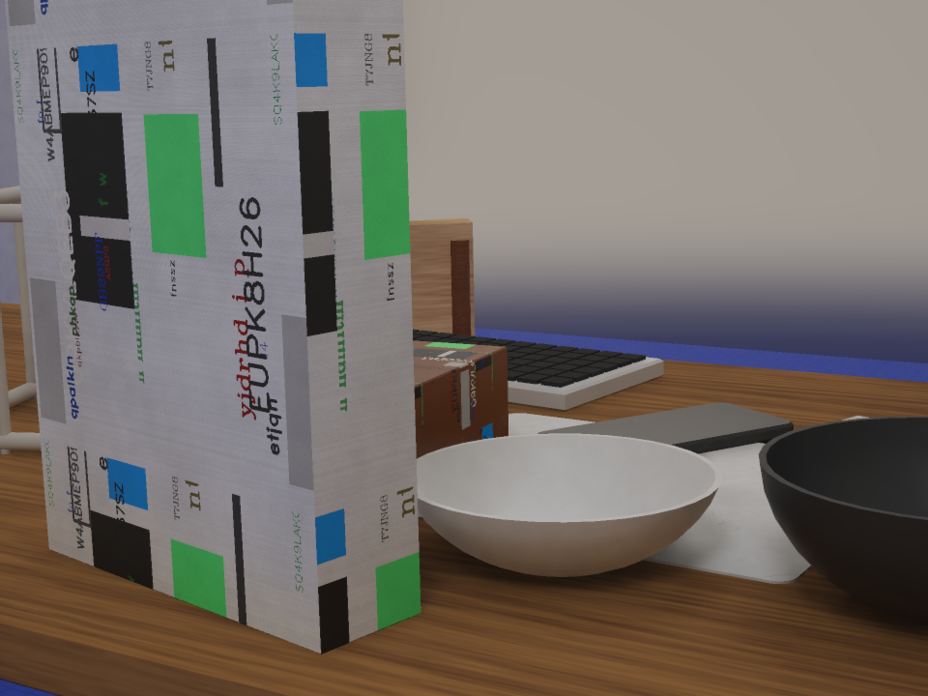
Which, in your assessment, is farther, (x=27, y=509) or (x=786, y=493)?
(x=27, y=509)

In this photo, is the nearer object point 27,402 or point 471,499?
point 471,499

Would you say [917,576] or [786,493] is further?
[786,493]

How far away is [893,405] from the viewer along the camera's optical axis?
0.912 meters

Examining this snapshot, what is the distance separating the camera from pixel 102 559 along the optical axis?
2.065 feet

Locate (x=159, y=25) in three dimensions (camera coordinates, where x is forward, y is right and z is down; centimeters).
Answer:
(54.1, -11.8, -12.5)

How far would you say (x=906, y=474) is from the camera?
0.638 m

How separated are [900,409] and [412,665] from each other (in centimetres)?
49.0

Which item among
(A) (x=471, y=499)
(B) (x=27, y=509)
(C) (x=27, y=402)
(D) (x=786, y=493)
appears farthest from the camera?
(C) (x=27, y=402)

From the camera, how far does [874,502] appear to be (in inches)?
24.85

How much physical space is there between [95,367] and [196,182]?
11.6 cm

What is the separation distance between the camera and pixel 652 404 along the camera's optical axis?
36.61 inches

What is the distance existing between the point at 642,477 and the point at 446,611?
146 millimetres

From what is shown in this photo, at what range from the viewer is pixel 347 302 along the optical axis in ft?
1.713

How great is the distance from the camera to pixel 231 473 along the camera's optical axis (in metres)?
0.553

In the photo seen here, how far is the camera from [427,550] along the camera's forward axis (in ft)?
2.131

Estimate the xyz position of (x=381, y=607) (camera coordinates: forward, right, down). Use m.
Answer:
(0.554, -0.033, 0.103)

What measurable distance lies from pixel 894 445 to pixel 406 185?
0.265 m

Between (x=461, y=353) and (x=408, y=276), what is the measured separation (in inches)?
9.29

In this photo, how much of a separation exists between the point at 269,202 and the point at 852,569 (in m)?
0.257

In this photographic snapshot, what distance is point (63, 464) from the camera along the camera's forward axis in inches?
25.21

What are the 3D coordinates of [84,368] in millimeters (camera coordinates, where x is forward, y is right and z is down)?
(616, -167, 9)

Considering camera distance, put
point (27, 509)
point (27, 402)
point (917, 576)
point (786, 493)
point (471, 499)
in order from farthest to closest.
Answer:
point (27, 402) → point (27, 509) → point (471, 499) → point (786, 493) → point (917, 576)
